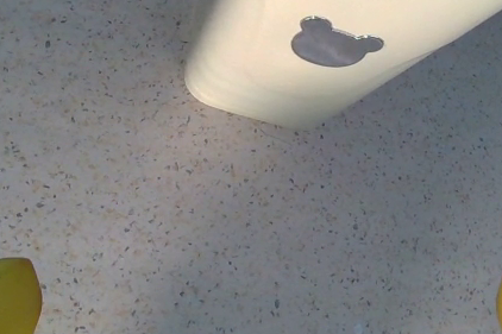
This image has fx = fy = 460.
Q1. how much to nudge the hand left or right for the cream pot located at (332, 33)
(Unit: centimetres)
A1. 3.3 centimetres right.

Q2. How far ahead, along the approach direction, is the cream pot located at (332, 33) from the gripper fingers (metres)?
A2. 0.167 metres.

